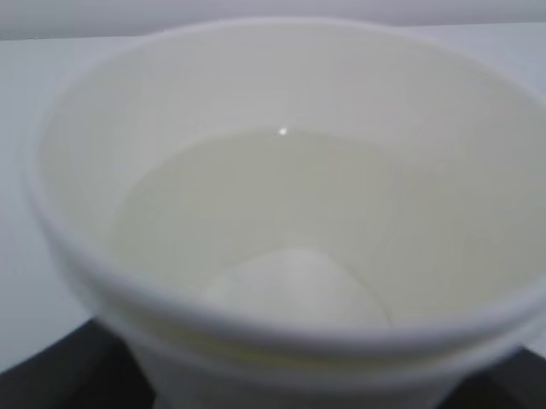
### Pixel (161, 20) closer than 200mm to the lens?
nope

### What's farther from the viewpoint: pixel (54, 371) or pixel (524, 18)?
pixel (524, 18)

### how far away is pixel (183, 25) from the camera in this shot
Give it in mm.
340mm

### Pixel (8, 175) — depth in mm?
198mm

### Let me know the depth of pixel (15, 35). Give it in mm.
328mm

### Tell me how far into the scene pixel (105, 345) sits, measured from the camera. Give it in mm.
76mm

